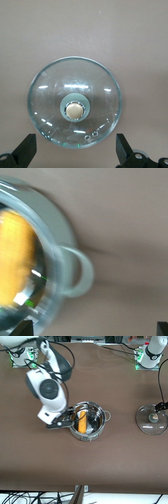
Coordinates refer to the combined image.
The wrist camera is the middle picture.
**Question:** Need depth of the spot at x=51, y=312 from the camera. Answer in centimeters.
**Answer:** I'd say 31.6 cm.

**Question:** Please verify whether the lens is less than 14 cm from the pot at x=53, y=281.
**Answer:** No

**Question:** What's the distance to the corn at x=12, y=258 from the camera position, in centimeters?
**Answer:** The camera is 33.6 cm from the corn at x=12, y=258.

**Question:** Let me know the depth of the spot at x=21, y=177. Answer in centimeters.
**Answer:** Its depth is about 38.8 cm.

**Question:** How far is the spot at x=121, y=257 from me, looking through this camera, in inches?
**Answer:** Around 16.0 in.

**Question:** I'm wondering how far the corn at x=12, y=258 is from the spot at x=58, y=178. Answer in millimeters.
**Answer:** Close to 162 mm.

